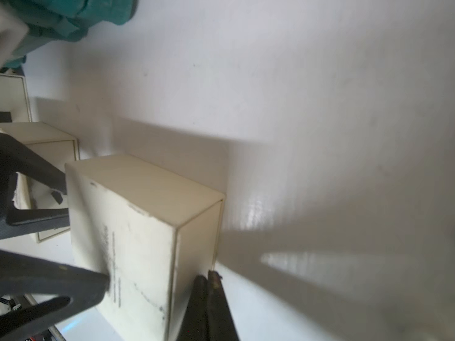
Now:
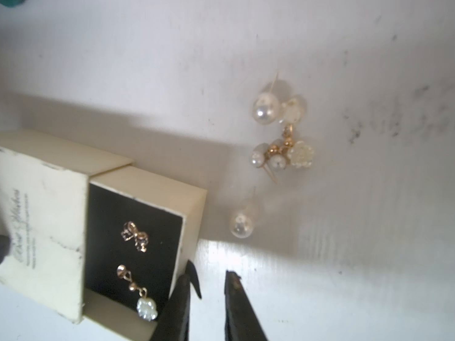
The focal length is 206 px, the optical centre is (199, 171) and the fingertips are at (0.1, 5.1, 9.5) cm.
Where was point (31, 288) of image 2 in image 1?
[118, 324]
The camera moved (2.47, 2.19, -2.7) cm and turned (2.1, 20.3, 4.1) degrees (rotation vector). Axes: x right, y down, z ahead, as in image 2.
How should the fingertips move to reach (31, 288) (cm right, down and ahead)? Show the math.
Same point in image 1: (118, 324)
Lens distortion: small
Corrected for the turn = (118, 324) rotated by (-2.1, -20.3, -4.1) degrees = (26, 385)
Parallax in y = 385 - 288 = 97 px
Pixels from centre = 385 - 171 = 214 px
Depth = (focal length * move down - pixels from centre * move ahead) / parallax = (206 * 2.19 - 214 * (-2.7)) / 97 = (451.14 - (-577.8)) / 97 = 1028.94 / 97 = 10.6 cm
Right of the camera ~ -8.7 cm
Down from the camera ~ 5.6 cm
From the fingertips = (right, down, depth) - fingertips = (-8.7, 5.6, 10.6) - (0.1, 5.1, 9.5) = (-8.8, 0.5, 1.1) cm
Is that point where the fingertips would close? no
